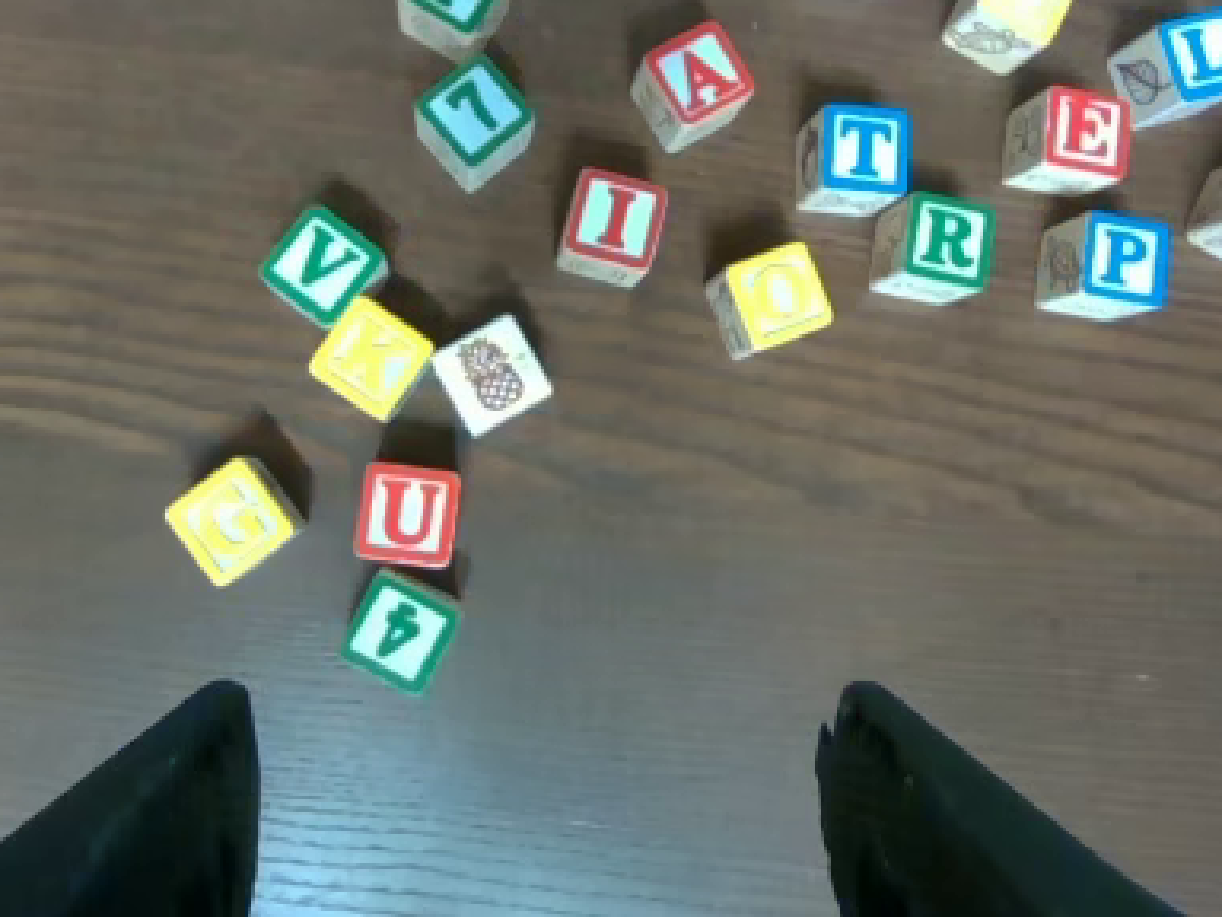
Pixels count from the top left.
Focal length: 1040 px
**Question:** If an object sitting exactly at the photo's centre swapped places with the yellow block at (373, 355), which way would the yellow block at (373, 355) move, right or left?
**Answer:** Right.

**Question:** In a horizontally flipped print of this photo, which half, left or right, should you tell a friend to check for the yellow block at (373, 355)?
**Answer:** Right.

